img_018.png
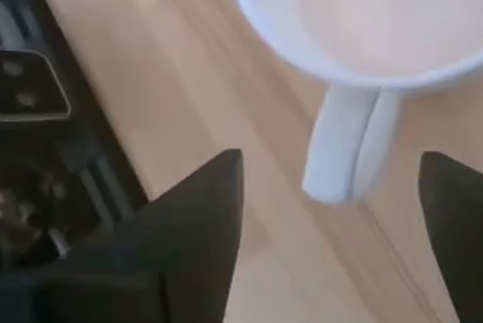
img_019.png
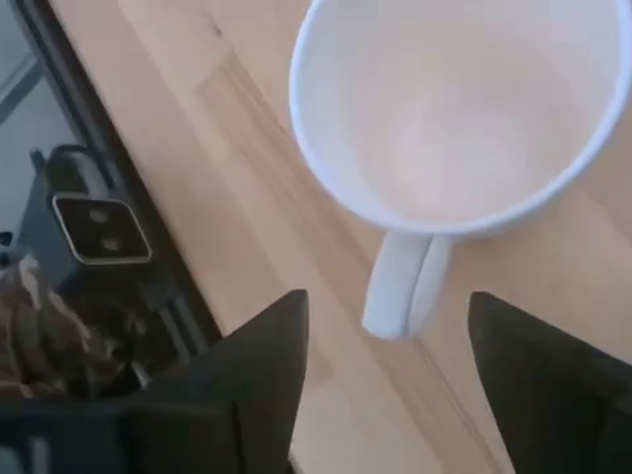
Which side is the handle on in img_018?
right
